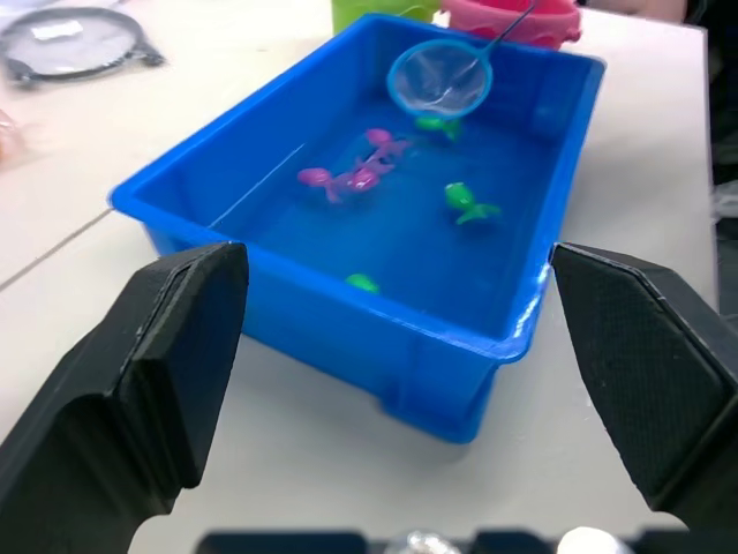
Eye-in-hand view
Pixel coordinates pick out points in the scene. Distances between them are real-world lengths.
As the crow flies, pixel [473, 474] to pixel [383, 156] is 0.230 m.
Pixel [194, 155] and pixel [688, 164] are 0.420 m apart.
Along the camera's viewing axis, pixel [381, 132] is 0.363 m out.
